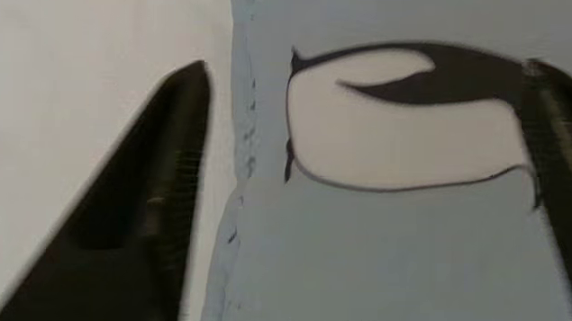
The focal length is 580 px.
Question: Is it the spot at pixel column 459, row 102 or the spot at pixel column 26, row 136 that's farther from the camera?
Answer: The spot at pixel column 26, row 136

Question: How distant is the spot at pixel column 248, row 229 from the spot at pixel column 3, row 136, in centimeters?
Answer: Approximately 23.5cm

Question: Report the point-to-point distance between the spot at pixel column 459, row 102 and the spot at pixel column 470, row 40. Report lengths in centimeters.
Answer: Approximately 2.6cm

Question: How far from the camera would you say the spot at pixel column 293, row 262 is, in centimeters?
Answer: Approximately 24.9cm

